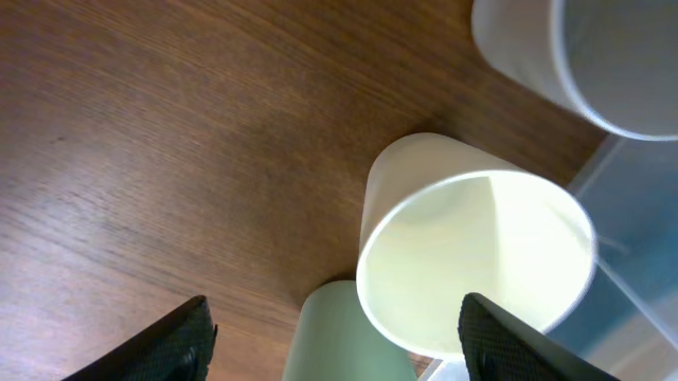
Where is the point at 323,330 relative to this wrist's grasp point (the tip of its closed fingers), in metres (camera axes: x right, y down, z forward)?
(-0.008, 0.038, 0.082)

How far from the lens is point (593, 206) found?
180mm

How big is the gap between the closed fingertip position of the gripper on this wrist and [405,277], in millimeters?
70

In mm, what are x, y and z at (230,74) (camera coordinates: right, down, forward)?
(-54, -57, 168)

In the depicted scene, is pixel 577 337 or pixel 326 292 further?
pixel 326 292

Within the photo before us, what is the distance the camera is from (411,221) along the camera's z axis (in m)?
0.195

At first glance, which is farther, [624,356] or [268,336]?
[268,336]

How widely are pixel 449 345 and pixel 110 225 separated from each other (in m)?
0.195

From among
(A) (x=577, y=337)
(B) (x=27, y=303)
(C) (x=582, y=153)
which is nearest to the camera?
(A) (x=577, y=337)

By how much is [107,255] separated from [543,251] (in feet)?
0.773

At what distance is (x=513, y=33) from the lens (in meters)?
0.110

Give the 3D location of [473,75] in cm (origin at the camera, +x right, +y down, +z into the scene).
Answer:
(6.5, -5.7, 16.9)

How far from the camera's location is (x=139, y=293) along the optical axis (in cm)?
22.2

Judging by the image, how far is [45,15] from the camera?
15.7 centimetres

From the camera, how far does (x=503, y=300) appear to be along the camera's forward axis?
13.9cm

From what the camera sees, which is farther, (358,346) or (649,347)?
(358,346)

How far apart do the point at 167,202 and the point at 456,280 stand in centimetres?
16.0

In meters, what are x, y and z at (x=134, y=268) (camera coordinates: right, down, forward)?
(-0.130, 0.048, 0.214)

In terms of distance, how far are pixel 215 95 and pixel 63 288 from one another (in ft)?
0.551

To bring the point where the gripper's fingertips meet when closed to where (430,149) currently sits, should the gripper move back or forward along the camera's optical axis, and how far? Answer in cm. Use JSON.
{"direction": "forward", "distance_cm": 4.3}

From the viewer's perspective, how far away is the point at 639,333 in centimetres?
13.1

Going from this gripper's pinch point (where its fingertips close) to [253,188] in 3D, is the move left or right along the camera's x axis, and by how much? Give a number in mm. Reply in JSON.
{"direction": "left", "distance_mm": 48}

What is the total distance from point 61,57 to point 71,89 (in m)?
0.015

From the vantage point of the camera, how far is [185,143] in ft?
0.596

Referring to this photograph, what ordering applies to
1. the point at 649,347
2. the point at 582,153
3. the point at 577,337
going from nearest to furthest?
1. the point at 649,347
2. the point at 577,337
3. the point at 582,153

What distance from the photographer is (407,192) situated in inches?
4.11

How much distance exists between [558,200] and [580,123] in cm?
9.5
